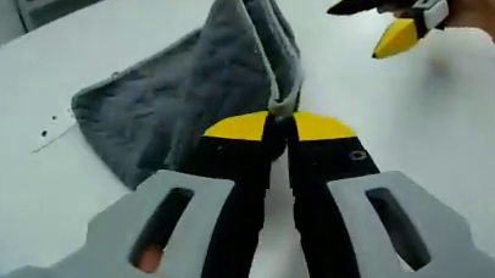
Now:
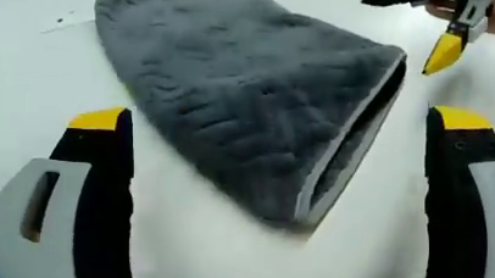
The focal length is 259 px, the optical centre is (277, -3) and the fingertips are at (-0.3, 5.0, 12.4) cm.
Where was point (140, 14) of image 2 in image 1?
[121, 105]
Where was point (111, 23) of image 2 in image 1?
[96, 126]
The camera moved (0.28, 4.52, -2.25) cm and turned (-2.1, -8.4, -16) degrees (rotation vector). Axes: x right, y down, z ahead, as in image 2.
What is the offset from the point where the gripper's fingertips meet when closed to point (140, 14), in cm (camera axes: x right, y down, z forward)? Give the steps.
In image 1: (121, 105)
Lens distortion: too large to triangulate
Depth: about 28.8 cm
Right of the camera: about -16.9 cm
Down from the camera: about 2.0 cm
From the fingertips = (right, down, depth) - fingertips = (-16.9, 2.0, 28.8) - (-0.3, 5.0, 12.4) = (-16.6, -3.0, 16.4) cm
Would closing now pinch that exact spot? no
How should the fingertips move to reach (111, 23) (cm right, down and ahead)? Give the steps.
In image 1: (96, 126)
Lens distortion: too large to triangulate
Depth: about 25.9 cm
Right of the camera: about -19.6 cm
Down from the camera: about 3.0 cm
From the fingertips = (right, down, depth) - fingertips = (-19.6, 3.0, 25.9) - (-0.3, 5.0, 12.4) = (-19.3, -2.0, 13.5) cm
Would closing now pinch that exact spot? no
